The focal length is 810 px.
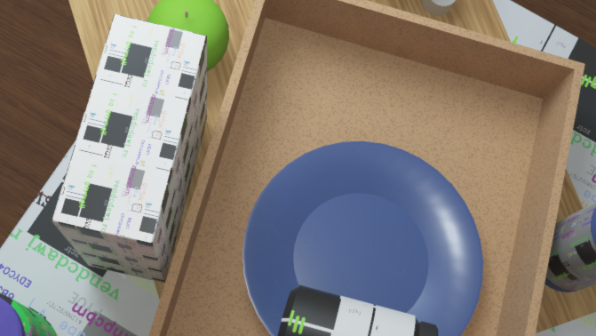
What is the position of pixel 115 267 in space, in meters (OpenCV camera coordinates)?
(-0.156, 0.085, 0.686)

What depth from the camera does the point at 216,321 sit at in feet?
2.327

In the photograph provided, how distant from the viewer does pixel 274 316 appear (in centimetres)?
70.1

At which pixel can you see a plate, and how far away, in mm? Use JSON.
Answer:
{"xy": [365, 237], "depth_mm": 741}

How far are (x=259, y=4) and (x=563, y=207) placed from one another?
1.129ft

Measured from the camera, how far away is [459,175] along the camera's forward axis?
77.3 centimetres

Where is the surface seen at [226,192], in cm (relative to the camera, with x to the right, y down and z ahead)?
(-6.5, 2.2, 74.3)

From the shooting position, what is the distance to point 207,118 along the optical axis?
765mm

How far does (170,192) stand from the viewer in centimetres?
59.1

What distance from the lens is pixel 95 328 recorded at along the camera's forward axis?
70.0 cm

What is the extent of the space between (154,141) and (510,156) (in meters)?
0.374

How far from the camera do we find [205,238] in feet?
2.392

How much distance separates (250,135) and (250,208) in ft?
0.231

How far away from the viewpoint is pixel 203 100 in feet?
2.249
